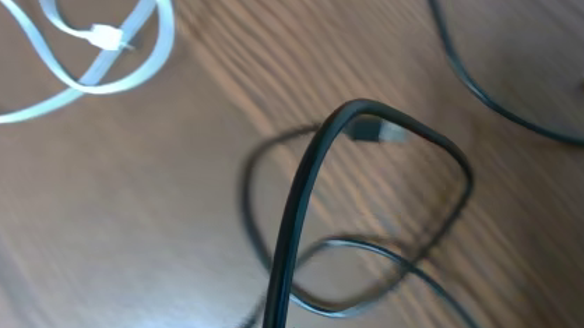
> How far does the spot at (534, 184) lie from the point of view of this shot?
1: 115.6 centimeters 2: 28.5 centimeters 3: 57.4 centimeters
2
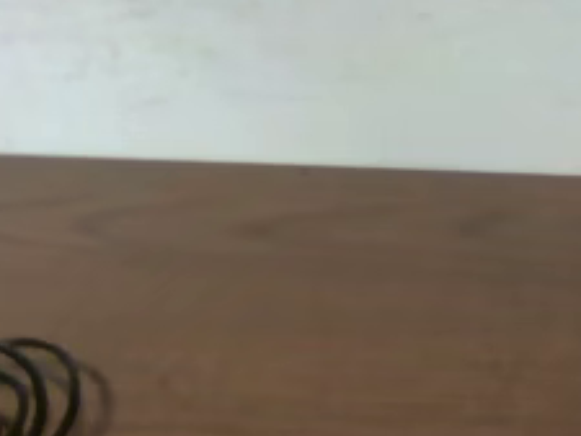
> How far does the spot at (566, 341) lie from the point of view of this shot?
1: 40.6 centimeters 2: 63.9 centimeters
1
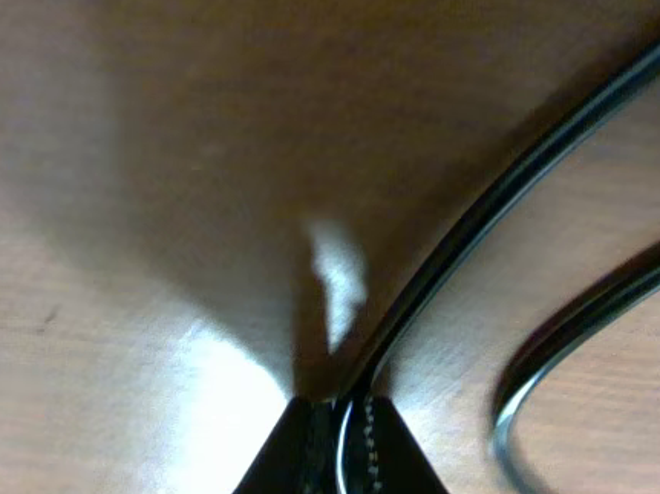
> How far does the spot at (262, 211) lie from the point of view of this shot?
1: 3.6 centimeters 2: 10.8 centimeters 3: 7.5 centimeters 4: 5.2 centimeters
3
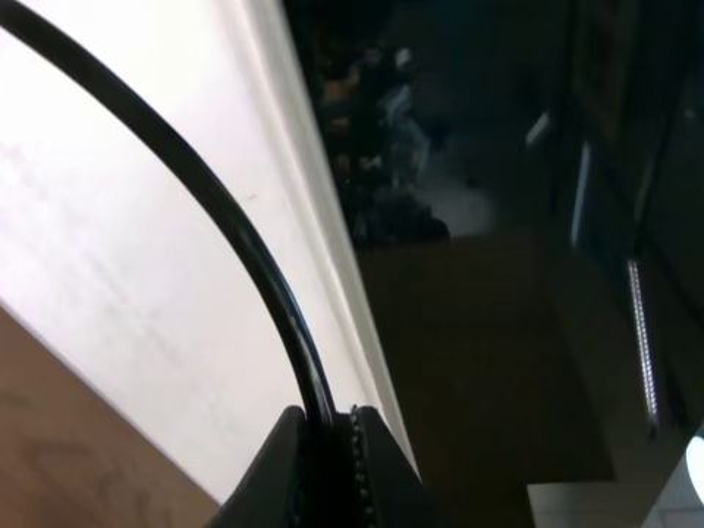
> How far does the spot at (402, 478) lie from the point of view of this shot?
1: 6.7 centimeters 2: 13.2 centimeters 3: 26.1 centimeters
1
